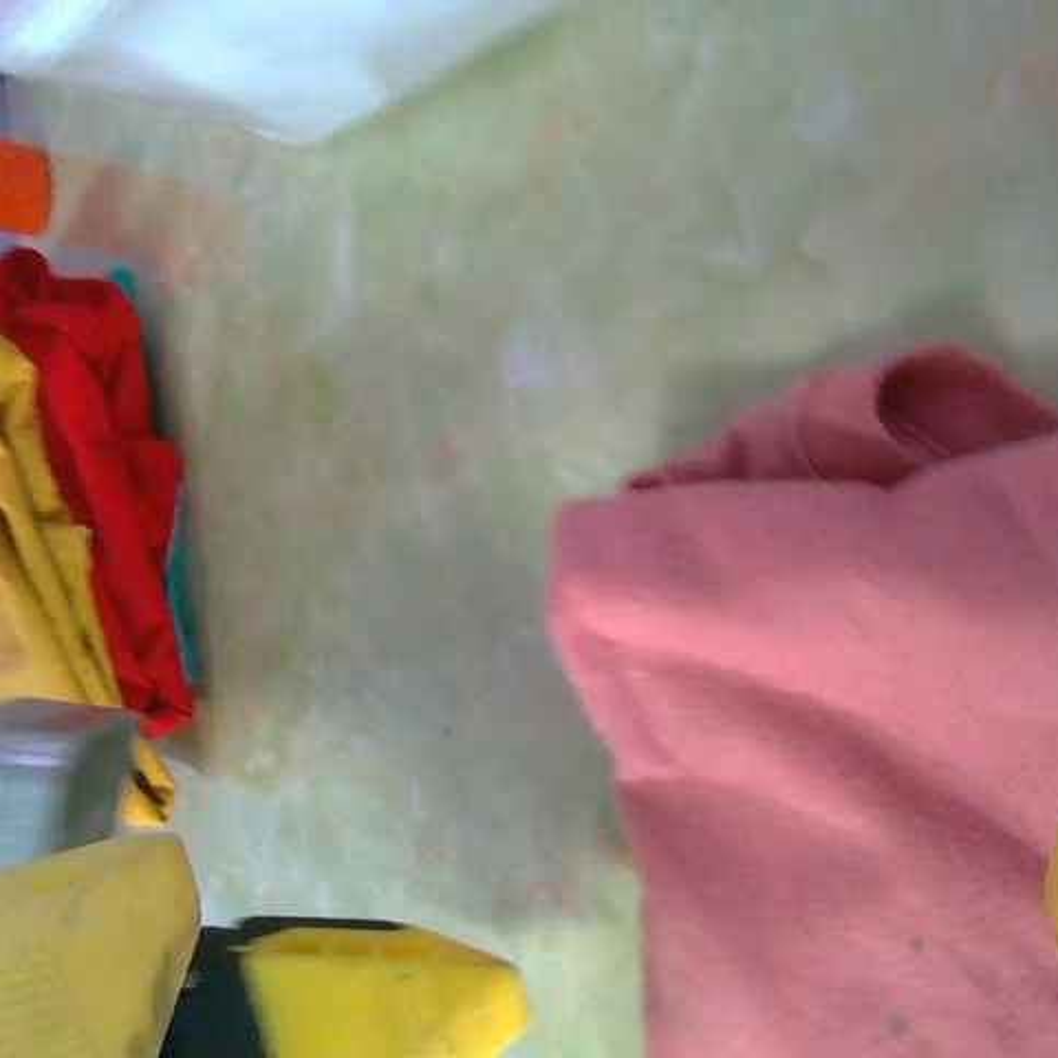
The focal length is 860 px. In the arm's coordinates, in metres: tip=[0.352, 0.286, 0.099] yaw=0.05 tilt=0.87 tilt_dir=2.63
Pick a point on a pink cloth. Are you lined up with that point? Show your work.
Pink cloth: at (918, 618)
Where the gripper would land if it went straight down: (873, 758)
Error right in the image ~ 0.011 m
Error up in the image ~ 0.023 m
Image right, in the arm's axes = (cos(yaw), sin(yaw)) = (cos(0.05), sin(0.05)) = (0.999, 0.050)
Image up, in the arm's axes = (-sin(yaw), cos(yaw)) = (-0.050, 0.999)
Move = error right * image right + error up * image up = 0.011 * (0.999, 0.050) + 0.023 * (-0.050, 0.999) = (0.010, 0.024) m
Goal = tip + move = (0.352, 0.286) + (0.010, 0.024) = (0.362, 0.310) m
Length of the move = sqrt(0.010**2 + 0.024**2) = 0.026 m
Lined up (within 0.02 m)? 0.026 >= 0.02, so no
